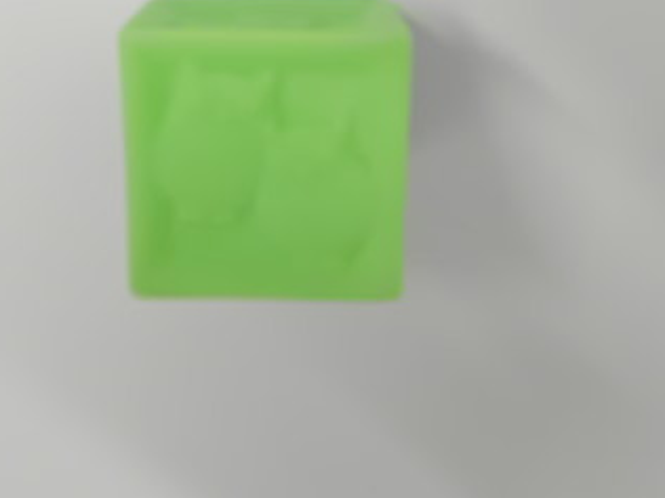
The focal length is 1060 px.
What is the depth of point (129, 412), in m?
0.331
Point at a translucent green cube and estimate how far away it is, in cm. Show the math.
Pixel: (268, 104)
Edges: (127, 146), (407, 146)
Size in the image = 407 - 127 = 280 px
True size: about 5.3 cm
Depth = focal length * true size / size in the image = 1060 * 5.3 / 280 = 20.1 cm
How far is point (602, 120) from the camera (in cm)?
30.6
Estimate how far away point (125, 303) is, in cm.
32.1
